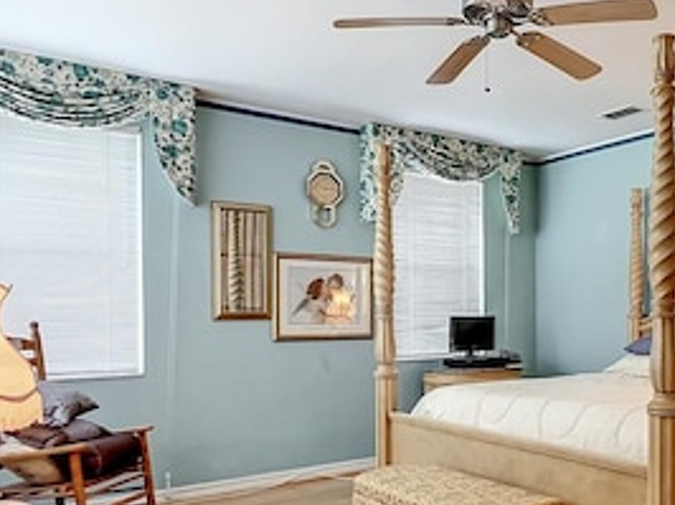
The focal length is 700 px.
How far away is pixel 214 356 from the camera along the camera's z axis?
5085 millimetres

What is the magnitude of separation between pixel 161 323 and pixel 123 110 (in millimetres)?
1324

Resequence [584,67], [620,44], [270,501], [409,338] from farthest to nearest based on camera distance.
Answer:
1. [409,338]
2. [270,501]
3. [620,44]
4. [584,67]

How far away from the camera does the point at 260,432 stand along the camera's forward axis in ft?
16.9

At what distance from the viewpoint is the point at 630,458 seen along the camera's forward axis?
2.44 meters

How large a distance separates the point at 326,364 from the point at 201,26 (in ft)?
8.21

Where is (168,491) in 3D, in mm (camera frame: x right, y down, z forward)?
(-1021, 1561, 4851)

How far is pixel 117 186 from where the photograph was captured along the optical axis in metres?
4.98

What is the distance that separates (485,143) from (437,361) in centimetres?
190

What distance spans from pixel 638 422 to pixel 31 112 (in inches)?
148

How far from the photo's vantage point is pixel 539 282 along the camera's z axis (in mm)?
6298

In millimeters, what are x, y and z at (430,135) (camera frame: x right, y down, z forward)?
(782, -916, 5698)

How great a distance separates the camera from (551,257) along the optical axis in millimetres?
6169

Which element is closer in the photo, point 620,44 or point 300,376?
point 620,44

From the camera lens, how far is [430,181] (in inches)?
234

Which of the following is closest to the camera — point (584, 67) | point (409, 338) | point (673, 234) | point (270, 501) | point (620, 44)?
point (673, 234)

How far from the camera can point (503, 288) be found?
620 cm

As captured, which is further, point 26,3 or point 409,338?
point 409,338

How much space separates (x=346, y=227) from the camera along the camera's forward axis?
18.3 feet

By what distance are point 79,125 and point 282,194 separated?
1.29m

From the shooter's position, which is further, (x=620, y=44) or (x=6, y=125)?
(x=6, y=125)

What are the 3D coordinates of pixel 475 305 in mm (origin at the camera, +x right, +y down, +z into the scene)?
(1239, 474, 6081)

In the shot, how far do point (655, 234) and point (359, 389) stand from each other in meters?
3.52
